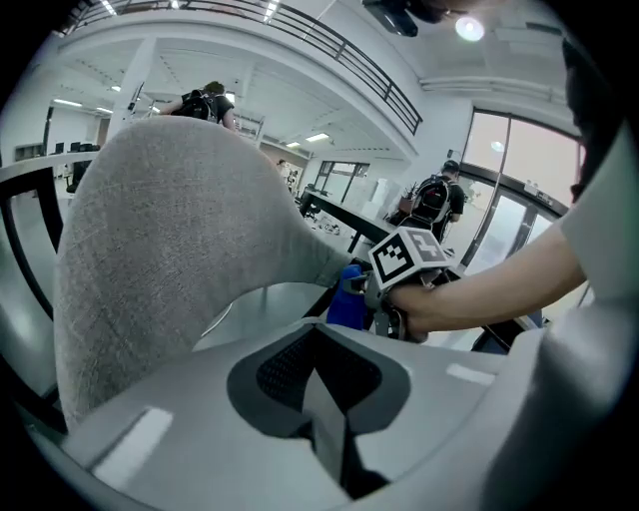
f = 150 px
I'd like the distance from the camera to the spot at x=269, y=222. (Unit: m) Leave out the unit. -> 0.256
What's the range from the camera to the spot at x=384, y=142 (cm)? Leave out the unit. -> 274.4
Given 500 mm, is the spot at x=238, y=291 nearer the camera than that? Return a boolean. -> true
